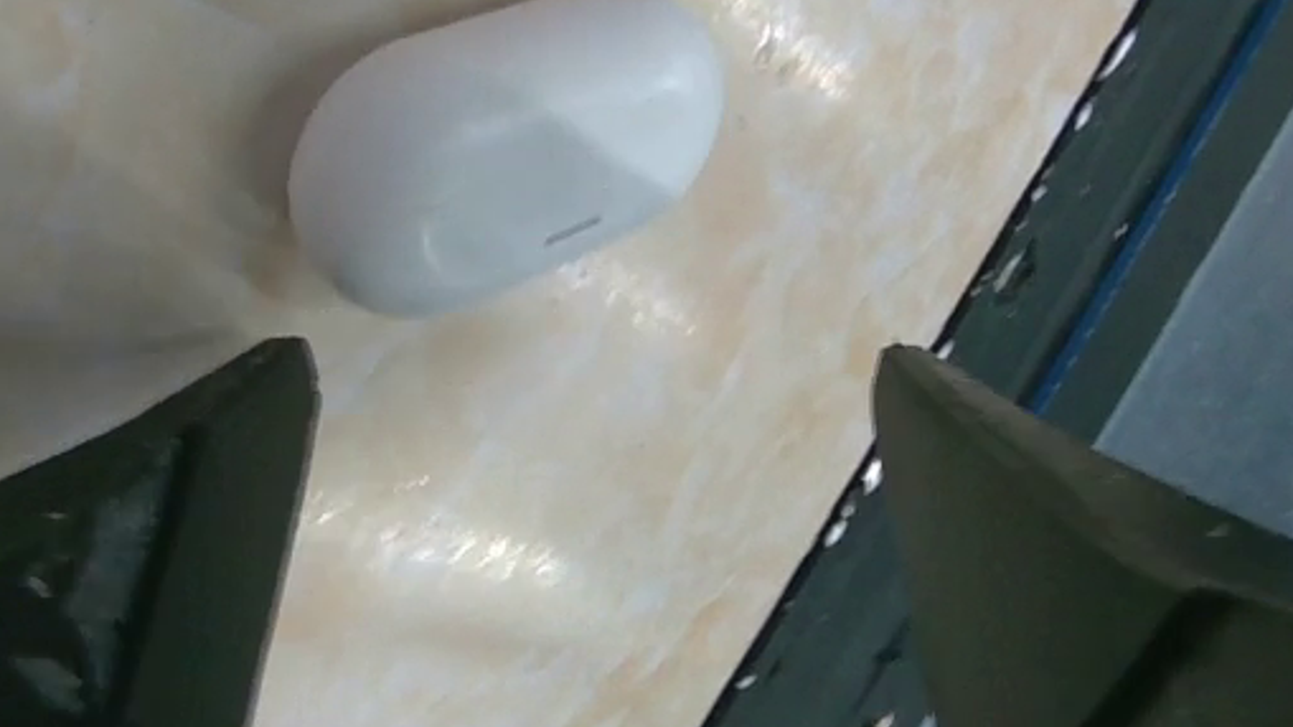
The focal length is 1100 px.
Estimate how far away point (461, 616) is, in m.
0.20
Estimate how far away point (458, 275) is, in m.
0.14
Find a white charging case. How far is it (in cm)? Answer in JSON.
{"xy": [509, 135], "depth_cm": 13.3}
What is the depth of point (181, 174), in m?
0.14
